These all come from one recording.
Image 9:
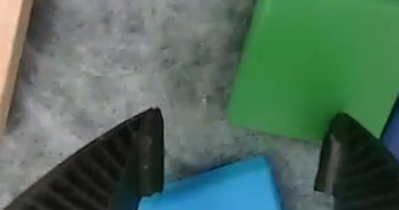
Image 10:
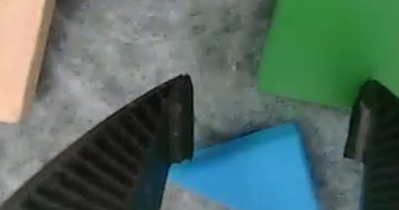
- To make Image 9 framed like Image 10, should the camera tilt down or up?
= down
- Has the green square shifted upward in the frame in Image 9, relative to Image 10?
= no
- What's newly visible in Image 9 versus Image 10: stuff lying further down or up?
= up
